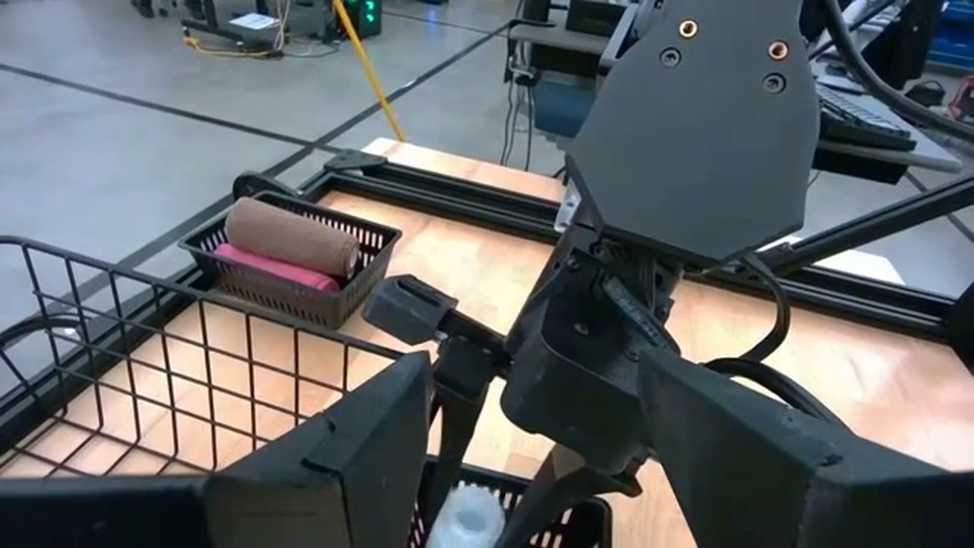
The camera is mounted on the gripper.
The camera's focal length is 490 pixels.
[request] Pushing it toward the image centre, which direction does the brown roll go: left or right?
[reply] Right
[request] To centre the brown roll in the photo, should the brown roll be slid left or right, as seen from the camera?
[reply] Right
